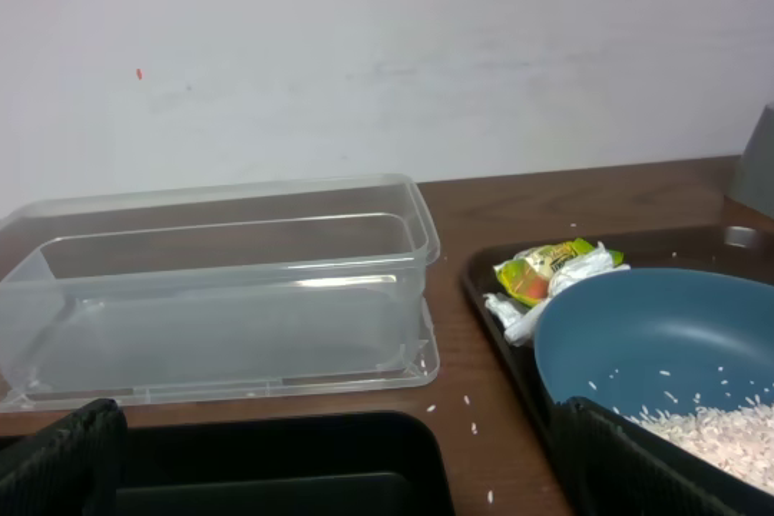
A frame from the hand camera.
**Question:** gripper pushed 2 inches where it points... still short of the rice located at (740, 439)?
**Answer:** yep

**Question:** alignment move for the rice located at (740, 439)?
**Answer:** right: 8.8 inches / down: 5.1 inches

